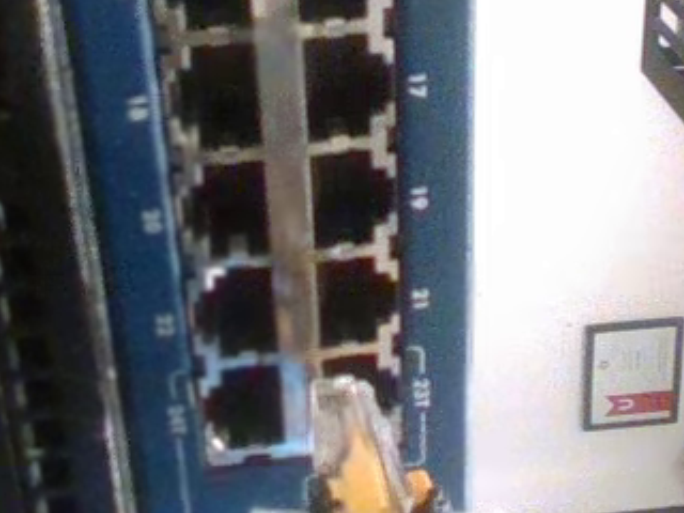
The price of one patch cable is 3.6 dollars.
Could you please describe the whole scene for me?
A blue panel with two columns of dark, numbered ports fills much of the view, and it appears turned on its side. A clear plug with an orange-yellow part is near the lowest port on the right-hand column. Dark equipment is on the left, and a white wall with a framed item is on the right.
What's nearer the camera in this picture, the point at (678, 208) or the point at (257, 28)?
point at (257, 28)
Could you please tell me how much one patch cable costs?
3.6 dollars
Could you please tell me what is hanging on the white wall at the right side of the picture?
It is a dark-framed certificate or document with a red mark on it.
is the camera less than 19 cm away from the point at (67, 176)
yep
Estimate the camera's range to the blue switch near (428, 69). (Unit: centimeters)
15
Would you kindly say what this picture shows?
The picture shows a close-up of a blue network panel with numbered ports and a clear-tipped connector near the bottom, beside a white wall.
